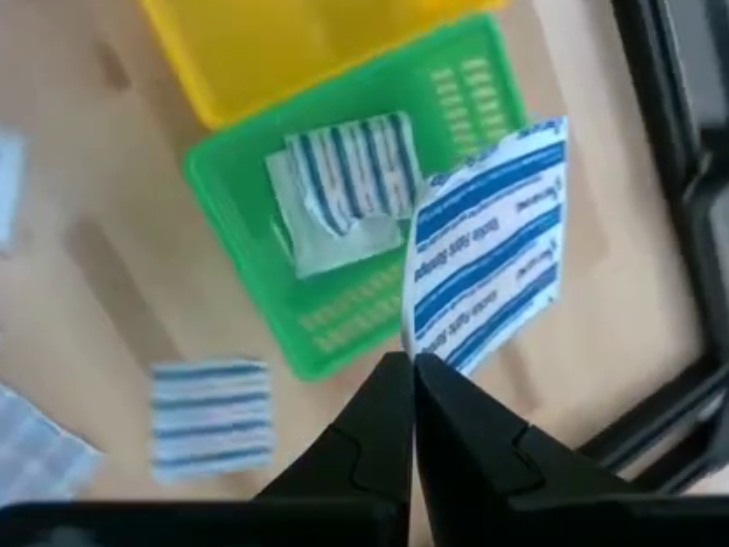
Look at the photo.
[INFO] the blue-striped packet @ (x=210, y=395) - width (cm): 6.1
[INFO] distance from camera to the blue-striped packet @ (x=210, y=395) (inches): 11.7
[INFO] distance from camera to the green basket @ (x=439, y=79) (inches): 11.6
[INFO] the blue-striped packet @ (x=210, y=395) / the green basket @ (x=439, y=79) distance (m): 0.203
